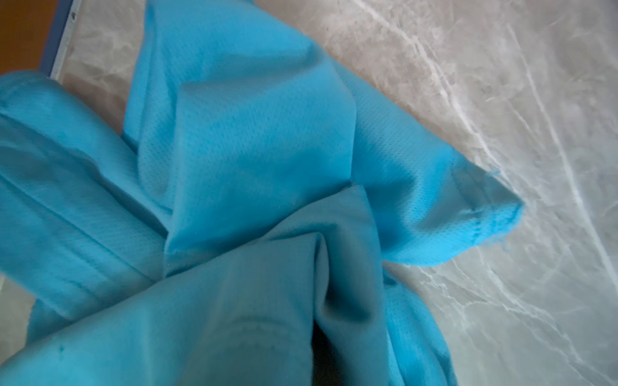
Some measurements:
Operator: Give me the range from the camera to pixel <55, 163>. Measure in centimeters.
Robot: Around 10.4 cm
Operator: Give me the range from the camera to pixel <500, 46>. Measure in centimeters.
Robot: Around 12.3 cm
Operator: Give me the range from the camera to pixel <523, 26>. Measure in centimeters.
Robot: Around 12.2 cm
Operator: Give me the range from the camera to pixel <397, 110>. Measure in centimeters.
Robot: Around 10.6 cm
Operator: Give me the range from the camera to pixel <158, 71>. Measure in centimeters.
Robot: Around 8.0 cm
